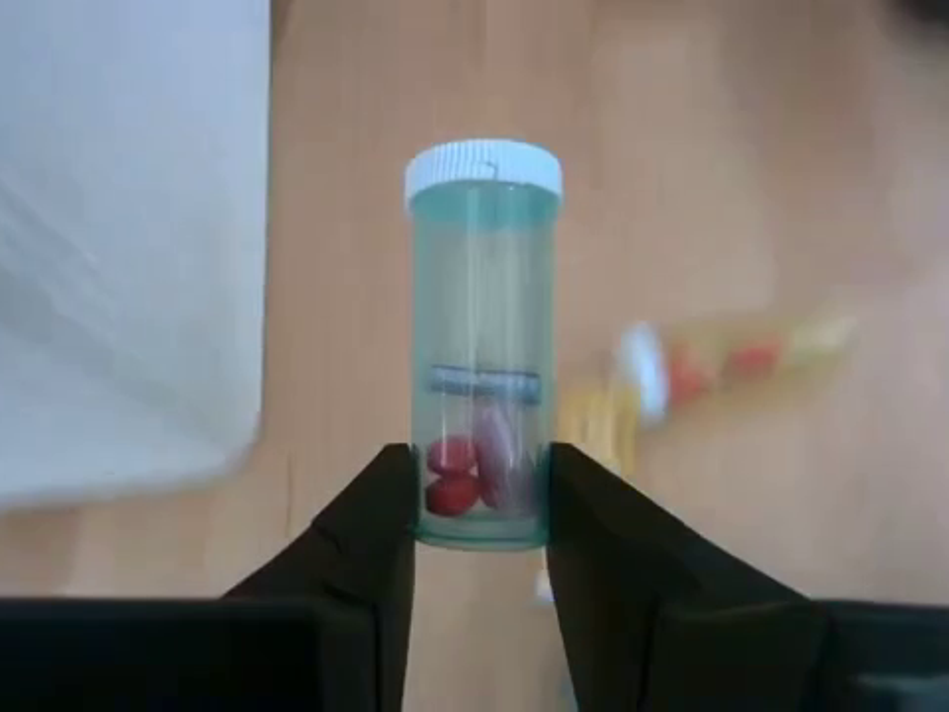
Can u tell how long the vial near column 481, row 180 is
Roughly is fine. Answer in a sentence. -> It comes to about 6 cm.
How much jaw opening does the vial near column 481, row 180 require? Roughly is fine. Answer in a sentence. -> That'd be about 2 cm.
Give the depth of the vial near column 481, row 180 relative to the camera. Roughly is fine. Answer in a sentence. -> It's roughly 9 cm from the lens.
